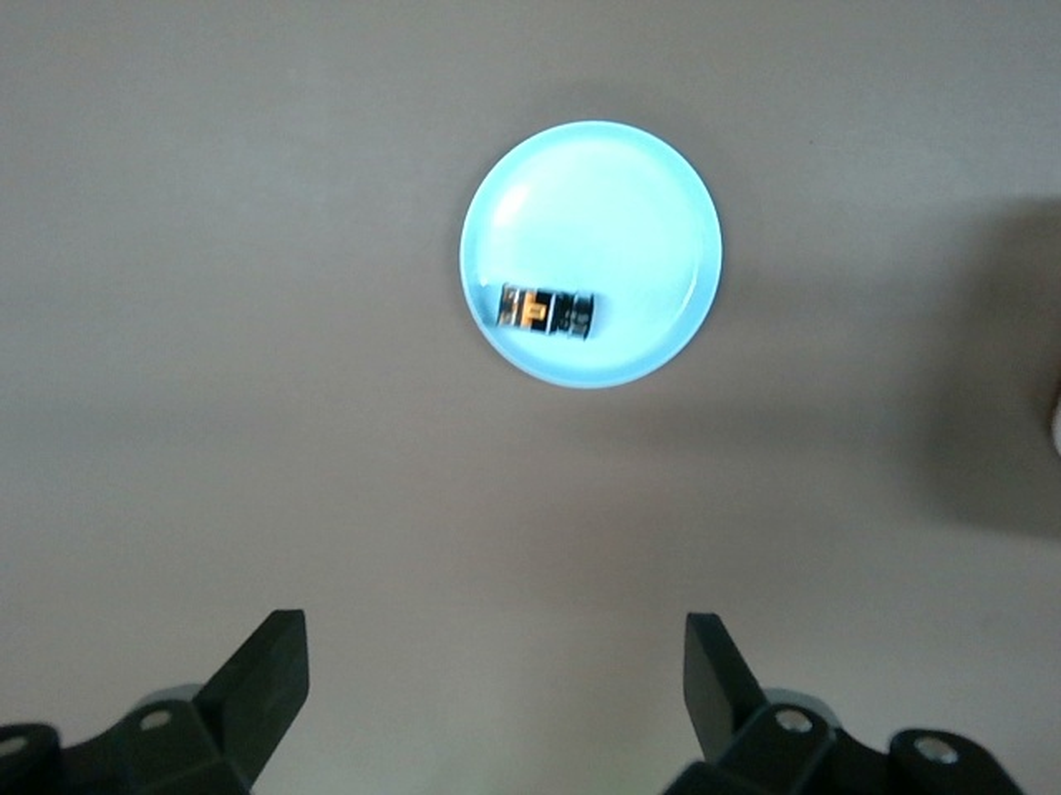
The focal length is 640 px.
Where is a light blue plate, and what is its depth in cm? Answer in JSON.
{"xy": [594, 207], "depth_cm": 45.9}
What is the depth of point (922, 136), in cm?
44.4
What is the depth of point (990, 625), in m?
0.54
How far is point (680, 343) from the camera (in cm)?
46.9
